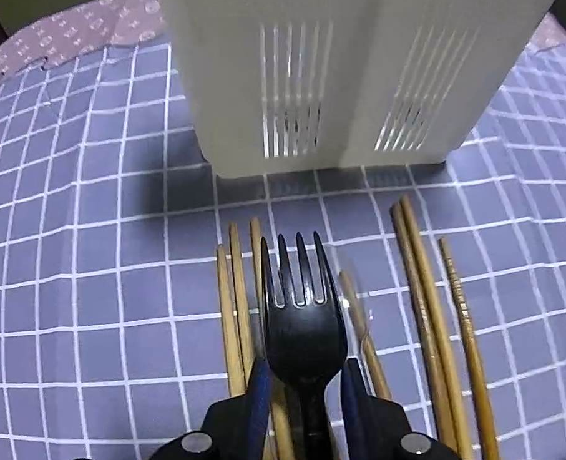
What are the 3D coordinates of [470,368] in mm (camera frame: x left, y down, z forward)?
(-88, 63, 156)

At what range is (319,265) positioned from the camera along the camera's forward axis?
0.141 m

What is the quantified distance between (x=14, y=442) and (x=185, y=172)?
17.3 cm

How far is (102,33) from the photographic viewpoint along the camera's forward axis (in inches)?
10.36

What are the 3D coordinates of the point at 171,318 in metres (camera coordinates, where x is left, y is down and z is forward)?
(0.052, 0.039, 0.168)

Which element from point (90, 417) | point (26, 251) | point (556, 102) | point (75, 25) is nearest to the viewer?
point (90, 417)

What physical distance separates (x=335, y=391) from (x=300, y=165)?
0.110 meters

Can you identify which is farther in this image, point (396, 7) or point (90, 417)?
point (90, 417)

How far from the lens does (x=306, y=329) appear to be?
124 mm

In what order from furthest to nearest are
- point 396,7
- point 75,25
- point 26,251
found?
point 75,25 > point 26,251 > point 396,7

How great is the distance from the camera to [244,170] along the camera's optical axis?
0.192 meters

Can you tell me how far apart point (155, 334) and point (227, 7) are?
0.137 metres

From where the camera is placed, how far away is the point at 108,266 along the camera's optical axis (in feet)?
0.587

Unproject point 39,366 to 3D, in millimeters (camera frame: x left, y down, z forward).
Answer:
(125, 64, 157)

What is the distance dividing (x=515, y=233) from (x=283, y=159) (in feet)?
0.436

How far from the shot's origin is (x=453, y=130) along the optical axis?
17.4 centimetres

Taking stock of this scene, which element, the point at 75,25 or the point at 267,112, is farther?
the point at 75,25

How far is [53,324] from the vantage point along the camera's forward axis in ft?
0.545

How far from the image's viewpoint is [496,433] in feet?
0.468

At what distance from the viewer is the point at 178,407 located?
5.96 inches

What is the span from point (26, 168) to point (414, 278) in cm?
24.0

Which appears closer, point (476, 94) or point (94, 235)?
point (476, 94)

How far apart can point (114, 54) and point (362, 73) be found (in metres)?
0.207
